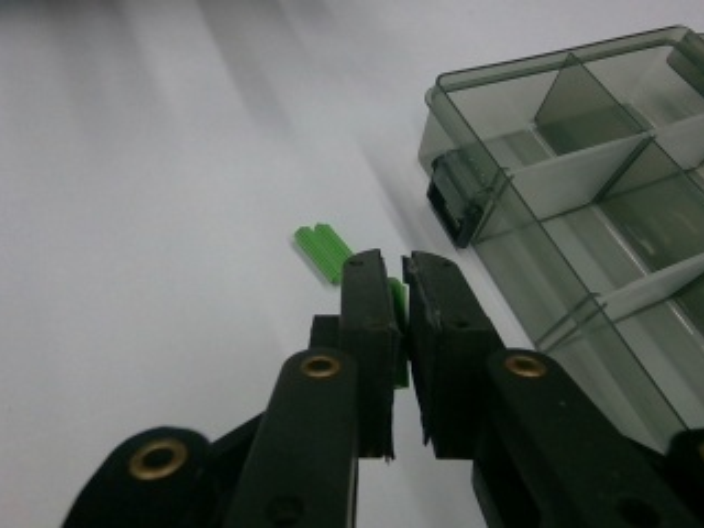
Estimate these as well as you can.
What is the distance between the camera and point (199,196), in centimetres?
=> 18.9cm.
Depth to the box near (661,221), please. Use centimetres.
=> 17.6cm.
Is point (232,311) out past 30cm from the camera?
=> No.
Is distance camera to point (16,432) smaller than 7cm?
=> No.
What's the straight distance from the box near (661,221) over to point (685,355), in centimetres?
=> 5.0cm.
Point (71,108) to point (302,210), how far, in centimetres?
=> 11.3cm.
